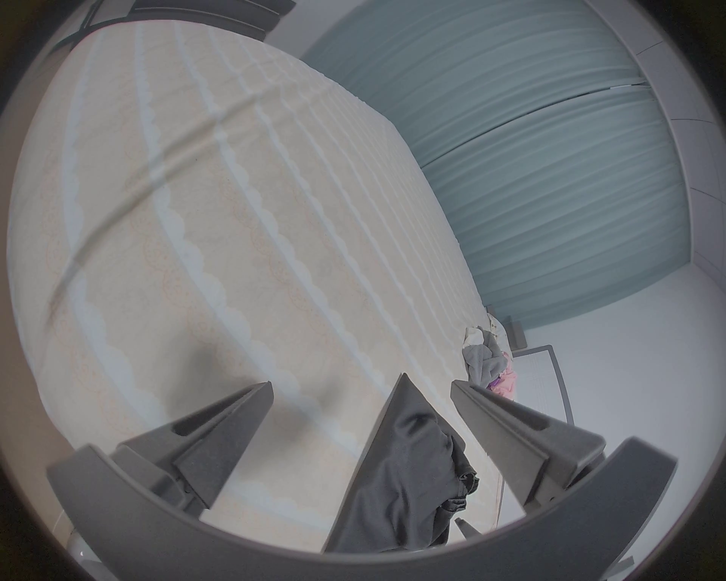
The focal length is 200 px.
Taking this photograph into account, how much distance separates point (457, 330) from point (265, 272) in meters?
0.53

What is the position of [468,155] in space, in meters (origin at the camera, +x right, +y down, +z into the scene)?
(0.749, -0.961, 1.112)

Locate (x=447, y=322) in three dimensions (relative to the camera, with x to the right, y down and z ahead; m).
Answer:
(0.214, 0.080, 0.468)

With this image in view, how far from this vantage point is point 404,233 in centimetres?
41.9

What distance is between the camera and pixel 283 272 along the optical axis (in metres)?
0.16

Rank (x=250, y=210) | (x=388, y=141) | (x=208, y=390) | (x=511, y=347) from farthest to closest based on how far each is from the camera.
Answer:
(x=511, y=347)
(x=388, y=141)
(x=250, y=210)
(x=208, y=390)

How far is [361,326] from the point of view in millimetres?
222

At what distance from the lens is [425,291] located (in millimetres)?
406

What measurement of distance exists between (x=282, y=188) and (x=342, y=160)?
179 millimetres

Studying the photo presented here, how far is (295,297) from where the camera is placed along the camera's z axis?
16.7 centimetres

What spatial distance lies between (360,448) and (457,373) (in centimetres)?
36.3

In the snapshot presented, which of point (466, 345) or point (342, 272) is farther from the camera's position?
point (466, 345)

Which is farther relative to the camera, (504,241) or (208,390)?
(504,241)

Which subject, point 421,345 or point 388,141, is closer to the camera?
point 421,345

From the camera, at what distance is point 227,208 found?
136mm

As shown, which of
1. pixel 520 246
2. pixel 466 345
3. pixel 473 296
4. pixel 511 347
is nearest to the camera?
pixel 466 345

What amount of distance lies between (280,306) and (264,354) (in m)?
0.04

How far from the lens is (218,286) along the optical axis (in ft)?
0.39

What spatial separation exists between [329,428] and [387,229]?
0.32 m

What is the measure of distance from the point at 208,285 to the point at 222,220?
5.6 cm

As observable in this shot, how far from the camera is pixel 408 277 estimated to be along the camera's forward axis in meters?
0.36

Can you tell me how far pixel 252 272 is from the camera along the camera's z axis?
142 mm

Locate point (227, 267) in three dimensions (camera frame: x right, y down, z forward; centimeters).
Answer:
(-10.0, -1.8, 12.7)
